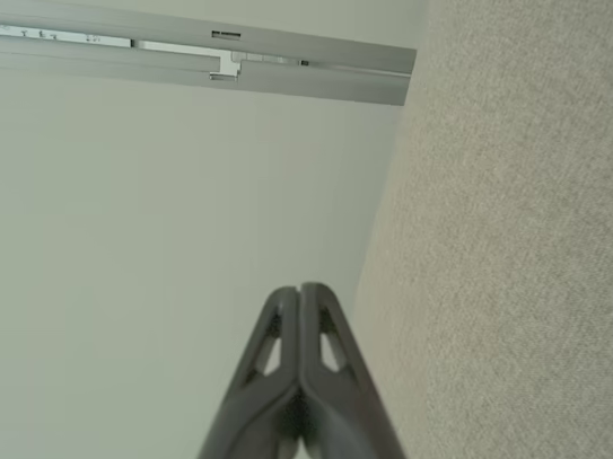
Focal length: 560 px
Q: Is pixel (513,118) less than 150 mm from the camera? Write 1 for yes and 0 for no.
A: 0
Q: Looking at this photo, would you say pixel (492,300) is nearer to the camera than pixel (85,301)? Write 1 for yes and 0 for no.
A: 1
Q: What's the distance to pixel (0,365) from the camera position in millimetres?
A: 823
Q: Estimate depth: pixel (598,35). Measure in millimetres.
A: 195
Q: please estimate depth for pixel (443,228)
Measure in millimetres.
A: 297
